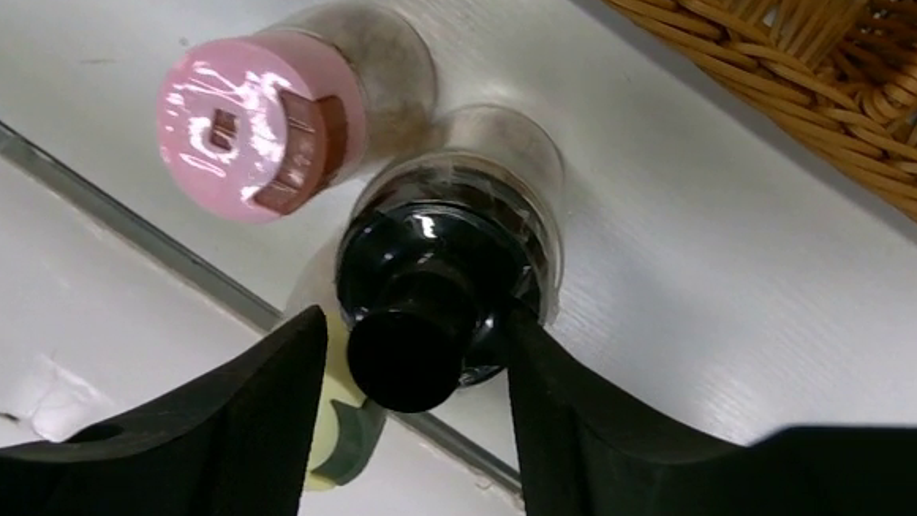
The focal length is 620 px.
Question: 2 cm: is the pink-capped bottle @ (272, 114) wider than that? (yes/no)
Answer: Yes.

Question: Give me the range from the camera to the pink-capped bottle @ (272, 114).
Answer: Approximately 0.150 m.

